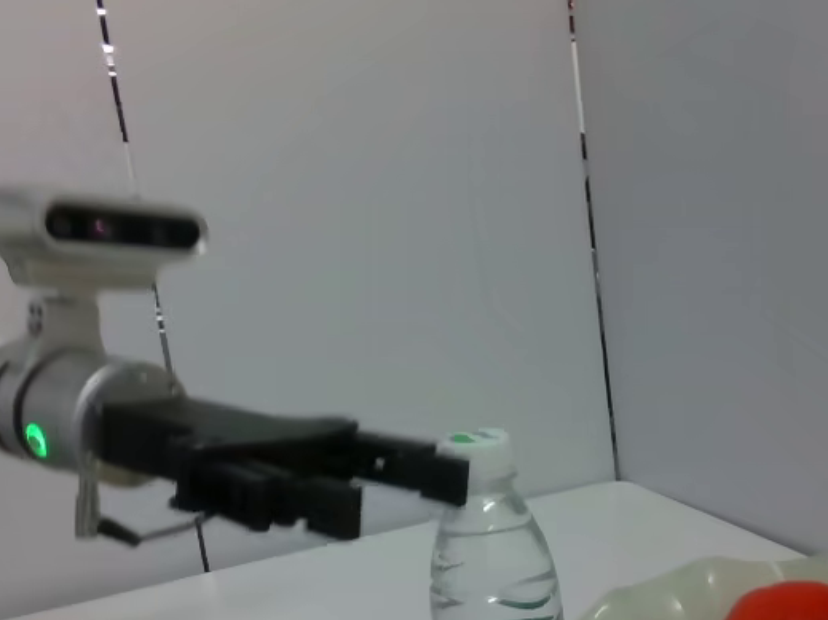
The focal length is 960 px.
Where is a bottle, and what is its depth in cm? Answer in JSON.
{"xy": [495, 593], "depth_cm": 42.5}
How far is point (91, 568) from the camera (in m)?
0.835
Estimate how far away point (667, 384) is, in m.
0.860
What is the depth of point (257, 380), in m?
0.857
